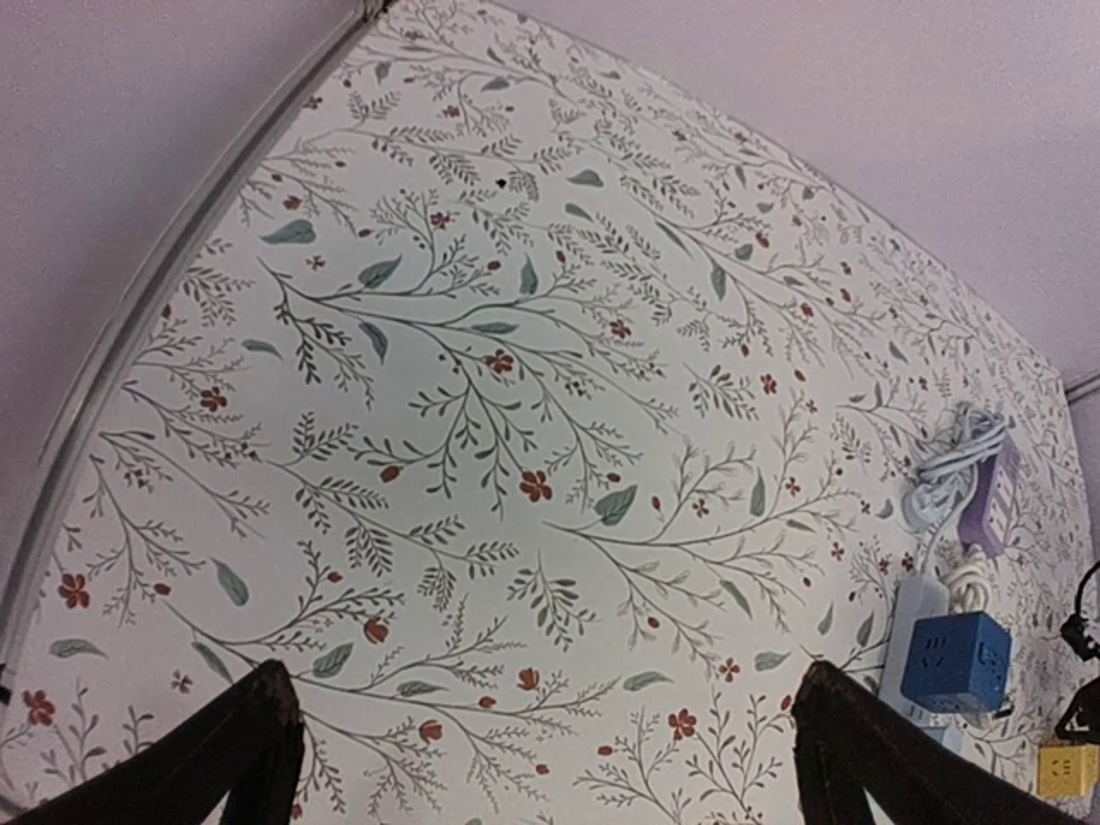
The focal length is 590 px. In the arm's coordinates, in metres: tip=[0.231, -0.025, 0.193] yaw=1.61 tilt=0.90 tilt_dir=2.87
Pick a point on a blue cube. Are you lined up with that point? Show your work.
Blue cube: at (956, 669)
Spot straight below the gripper: (401, 660)
Error right in the picture ~ 0.338 m
Error up in the picture ~ -0.031 m
Picture right, in the arm's axes = (cos(yaw), sin(yaw)) = (cos(1.61), sin(1.61)) = (-0.039, 0.999)
Picture up, in the arm's axes = (-sin(yaw), cos(yaw)) = (-0.999, -0.039)
Move = error right * picture right + error up * picture up = 0.338 * (-0.039, 0.999) + (-0.031) * (-0.999, -0.039) = (0.018, 0.339) m
New position = tip + move = (0.231, -0.025) + (0.018, 0.339) = (0.249, 0.314) m
Distance to move = sqrt(0.018**2 + 0.339**2) = 0.339 m
Lined up (within 0.02 m)? 0.339 >= 0.02, so no
